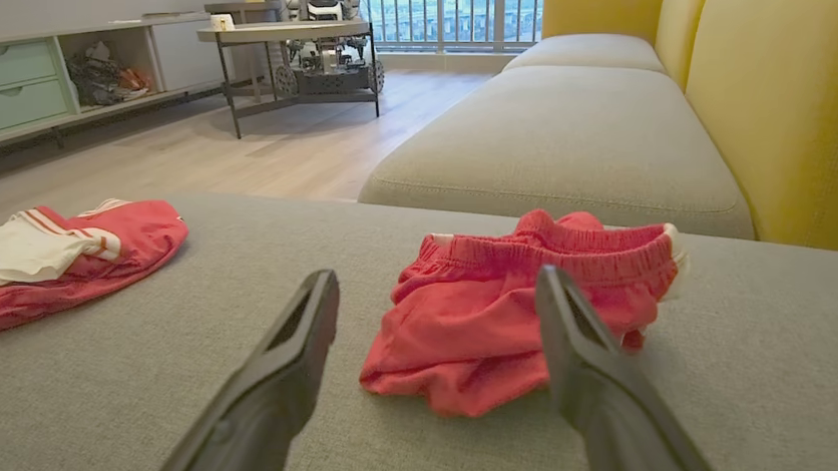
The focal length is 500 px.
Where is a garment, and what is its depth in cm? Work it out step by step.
Position in the image: (488, 311)
Endpoints: (504, 236), (539, 387)
Apparent size = sqrt((539 - 504)^2 + (387 - 236)^2) = 155 px
Physical size ≈ 8.1 cm
Depth = focal length * physical size / apparent size = 500 * 8.1 / 155 = 26.1 cm
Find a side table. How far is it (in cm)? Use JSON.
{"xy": [283, 30], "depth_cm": 212.1}
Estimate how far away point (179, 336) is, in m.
0.342
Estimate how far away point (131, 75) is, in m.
2.482
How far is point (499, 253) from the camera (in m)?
0.272
